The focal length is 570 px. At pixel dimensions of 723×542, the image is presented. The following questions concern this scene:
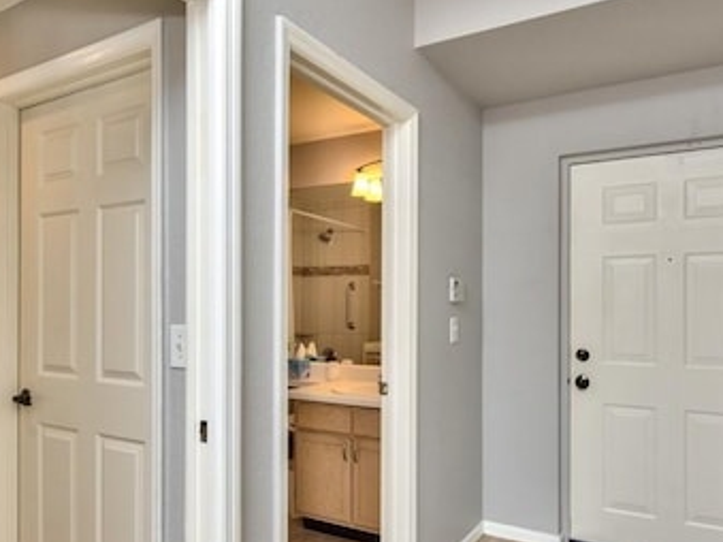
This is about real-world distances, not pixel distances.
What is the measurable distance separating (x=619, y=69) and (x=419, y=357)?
1.60 m

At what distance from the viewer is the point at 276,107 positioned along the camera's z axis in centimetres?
163

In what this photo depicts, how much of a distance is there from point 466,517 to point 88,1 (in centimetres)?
271

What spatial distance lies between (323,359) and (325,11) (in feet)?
7.22

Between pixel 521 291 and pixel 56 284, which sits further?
pixel 521 291

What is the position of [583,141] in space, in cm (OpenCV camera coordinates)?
(111, -64, 291)

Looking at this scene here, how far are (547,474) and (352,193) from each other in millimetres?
1963

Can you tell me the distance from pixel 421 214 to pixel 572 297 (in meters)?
0.99

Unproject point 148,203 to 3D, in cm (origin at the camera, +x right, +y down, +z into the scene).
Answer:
(-68, -21, 183)

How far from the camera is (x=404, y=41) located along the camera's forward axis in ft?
7.85

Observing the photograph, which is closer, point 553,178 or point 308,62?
point 308,62

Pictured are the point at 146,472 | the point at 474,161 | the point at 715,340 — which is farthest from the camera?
the point at 474,161

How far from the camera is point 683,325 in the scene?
266cm

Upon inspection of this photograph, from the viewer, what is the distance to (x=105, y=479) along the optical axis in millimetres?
1884

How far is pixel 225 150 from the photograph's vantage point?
1.42m

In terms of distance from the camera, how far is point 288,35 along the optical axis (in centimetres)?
169

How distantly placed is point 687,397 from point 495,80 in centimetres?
175

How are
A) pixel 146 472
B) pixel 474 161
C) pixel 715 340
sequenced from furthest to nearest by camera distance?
pixel 474 161 → pixel 715 340 → pixel 146 472

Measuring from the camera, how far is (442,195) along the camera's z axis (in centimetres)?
268

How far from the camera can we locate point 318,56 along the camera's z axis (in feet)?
6.04

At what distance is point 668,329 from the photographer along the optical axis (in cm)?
269

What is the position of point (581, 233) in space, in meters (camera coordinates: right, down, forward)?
(1.11, -0.18, 2.90)

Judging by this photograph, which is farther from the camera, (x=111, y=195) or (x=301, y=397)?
(x=301, y=397)
